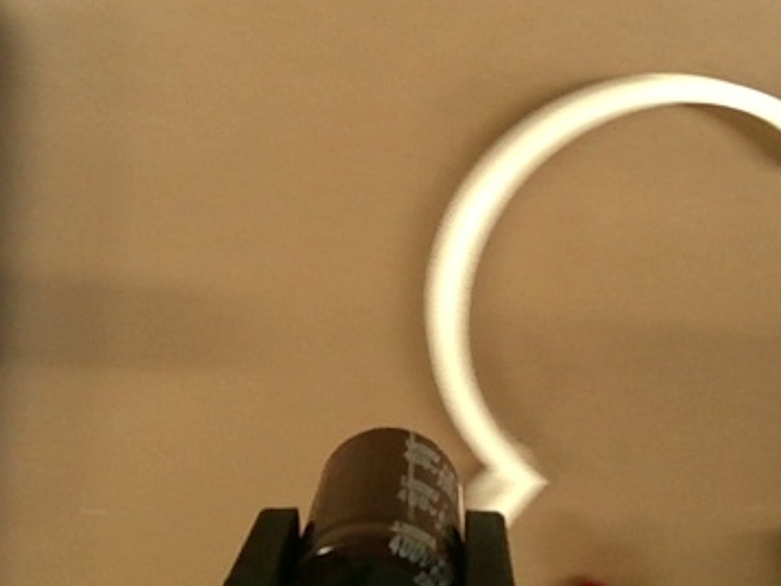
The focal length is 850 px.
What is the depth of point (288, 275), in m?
0.303
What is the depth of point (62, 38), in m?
0.278
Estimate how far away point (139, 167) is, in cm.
29.0
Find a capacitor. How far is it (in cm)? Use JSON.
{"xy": [382, 516], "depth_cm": 14.2}
